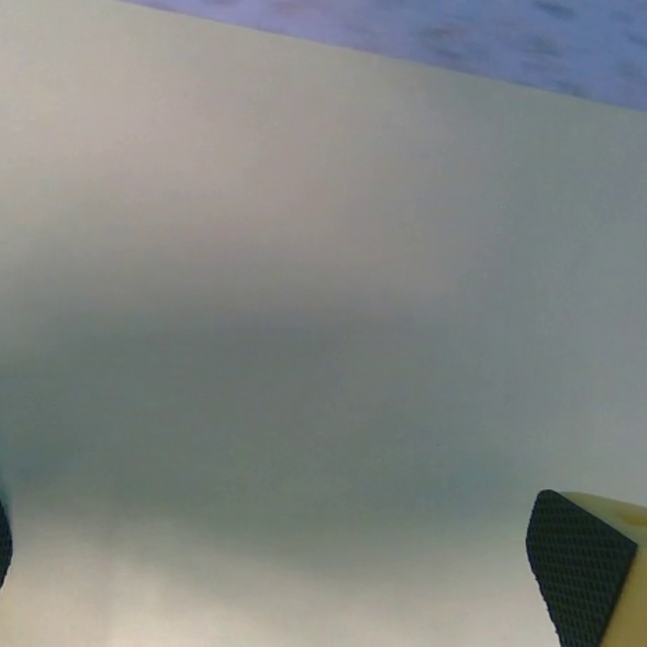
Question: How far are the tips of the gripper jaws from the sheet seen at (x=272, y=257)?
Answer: 45 mm

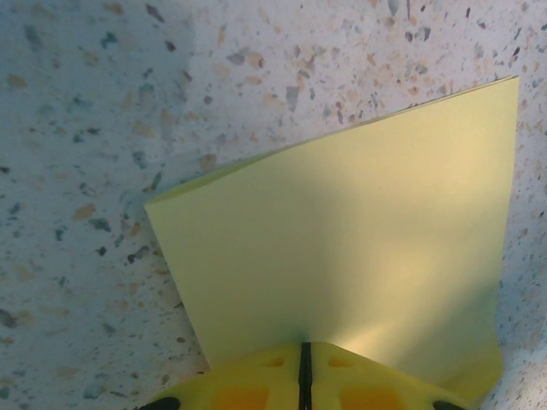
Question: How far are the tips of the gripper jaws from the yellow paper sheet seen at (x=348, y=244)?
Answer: 32 mm

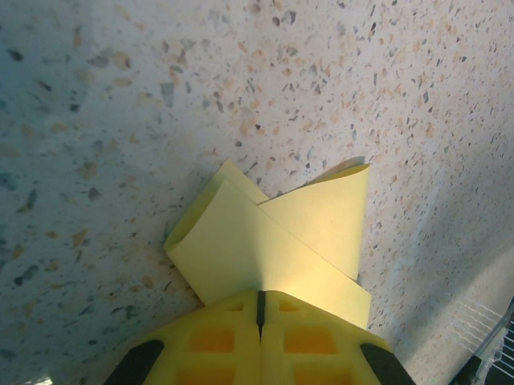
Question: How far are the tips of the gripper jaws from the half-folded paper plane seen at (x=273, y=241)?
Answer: 21 mm

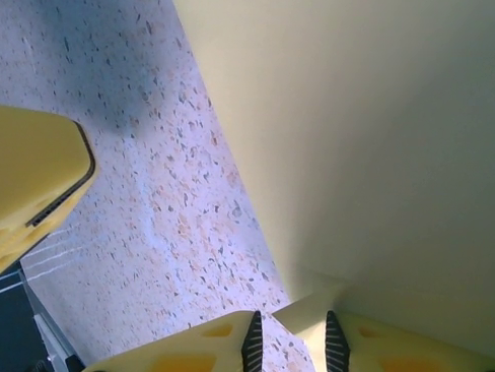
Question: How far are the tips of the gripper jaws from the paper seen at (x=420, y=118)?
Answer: 57 mm

